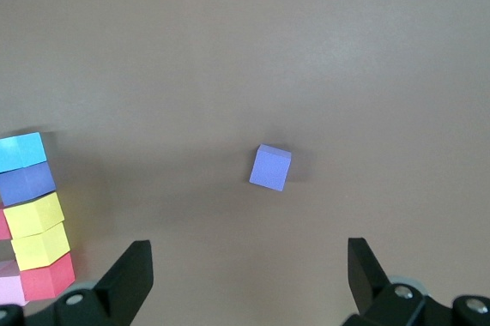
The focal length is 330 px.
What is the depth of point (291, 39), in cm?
60.3
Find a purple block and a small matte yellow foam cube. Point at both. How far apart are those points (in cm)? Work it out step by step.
Purple block: at (23, 184), depth ~ 60.9 cm
Small matte yellow foam cube: at (28, 219), depth ~ 61.1 cm
Difference in the image plane ~ 6.5 cm
Depth difference = 61.1 - 60.9 = 0.2 cm
Distance = sqrt(difference in the image plane**2 + depth difference**2) = sqrt(6.5**2 + 0.2**2) = 6.5 cm
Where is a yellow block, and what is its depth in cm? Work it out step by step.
Location: (39, 250)
Opposite edges: (37, 234), (47, 265)
Size in pixels = sqrt((47 - 37)**2 + (265 - 234)**2) = 33 px
Real size ~ 6.2 cm
Distance from the camera = focal length * real size / size in pixels = 330 * 6.2 / 33 = 62.0 cm
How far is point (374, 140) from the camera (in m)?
0.611
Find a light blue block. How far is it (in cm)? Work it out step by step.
Location: (19, 152)
Opposite edges: (15, 137), (21, 168)
Size in pixels = sqrt((21 - 15)**2 + (168 - 137)**2) = 32 px
Real size ~ 5.8 cm
Distance from the camera = focal length * real size / size in pixels = 330 * 5.8 / 32 = 59.8 cm
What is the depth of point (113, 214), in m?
0.664
